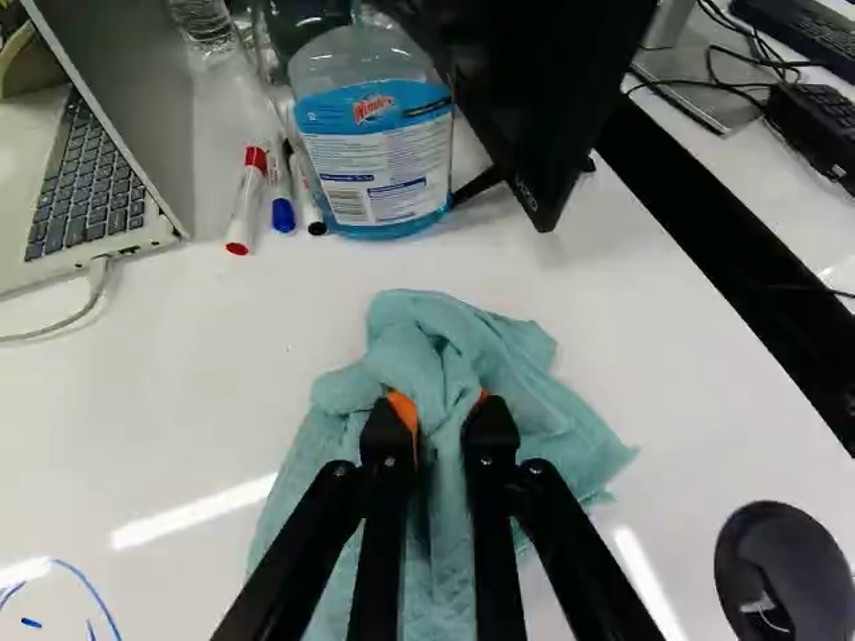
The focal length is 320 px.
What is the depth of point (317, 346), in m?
0.24
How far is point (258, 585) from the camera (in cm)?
8.6
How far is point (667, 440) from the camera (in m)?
0.21
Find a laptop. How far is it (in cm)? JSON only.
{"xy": [94, 172], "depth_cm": 29.5}
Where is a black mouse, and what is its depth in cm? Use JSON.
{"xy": [783, 573], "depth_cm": 17.7}
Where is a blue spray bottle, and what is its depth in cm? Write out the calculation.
Pixel: (374, 147)
Edge pixels: (291, 119), (452, 119)
Span in pixels = 452 - 291 = 161 px
True span: about 9.7 cm
Distance = focal length * true span / span in pixels = 320 * 9.7 / 161 = 19.3 cm
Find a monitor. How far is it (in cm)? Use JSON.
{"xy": [536, 95], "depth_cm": 18.3}
